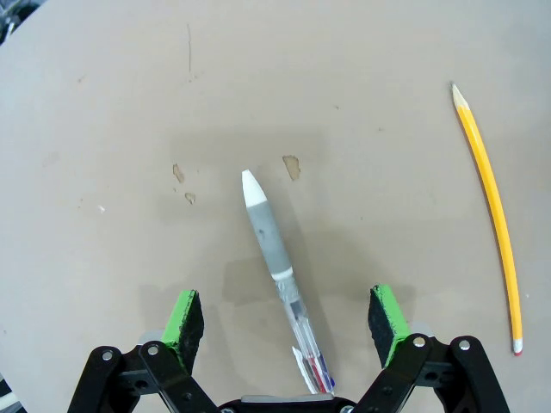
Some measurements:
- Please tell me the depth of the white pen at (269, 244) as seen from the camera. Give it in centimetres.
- 15.2 centimeters
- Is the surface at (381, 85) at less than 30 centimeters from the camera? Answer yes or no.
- yes
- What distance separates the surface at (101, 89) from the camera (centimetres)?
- 15.3 centimeters
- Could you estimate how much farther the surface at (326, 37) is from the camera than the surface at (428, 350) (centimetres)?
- 4.9 centimeters
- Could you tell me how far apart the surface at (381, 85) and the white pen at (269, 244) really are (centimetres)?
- 9.7 centimeters
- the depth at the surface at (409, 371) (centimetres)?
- 8.2 centimeters
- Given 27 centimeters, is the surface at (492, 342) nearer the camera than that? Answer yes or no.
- yes
